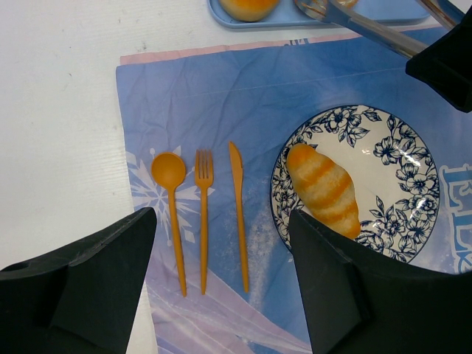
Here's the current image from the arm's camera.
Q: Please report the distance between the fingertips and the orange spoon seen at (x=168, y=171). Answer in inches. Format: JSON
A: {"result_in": 8.3}
